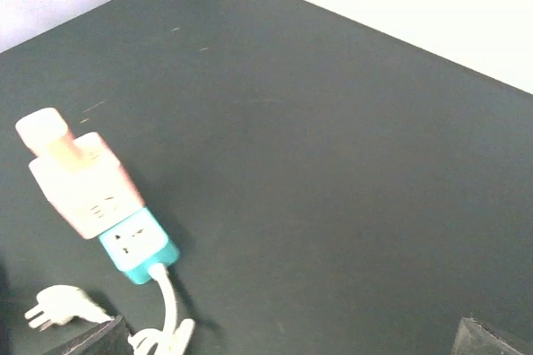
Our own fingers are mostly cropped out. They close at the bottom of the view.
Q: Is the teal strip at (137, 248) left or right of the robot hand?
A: Left.
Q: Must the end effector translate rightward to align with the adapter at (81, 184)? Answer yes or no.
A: No.
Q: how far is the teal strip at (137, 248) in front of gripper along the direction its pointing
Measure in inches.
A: Around 7 inches.
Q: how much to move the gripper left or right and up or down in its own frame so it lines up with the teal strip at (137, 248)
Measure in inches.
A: Left: 5 inches, down: 3 inches.
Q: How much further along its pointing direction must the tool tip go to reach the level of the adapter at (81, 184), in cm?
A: Around 19 centimeters.
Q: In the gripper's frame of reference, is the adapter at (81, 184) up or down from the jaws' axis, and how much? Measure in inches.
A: Down: 1 inch.
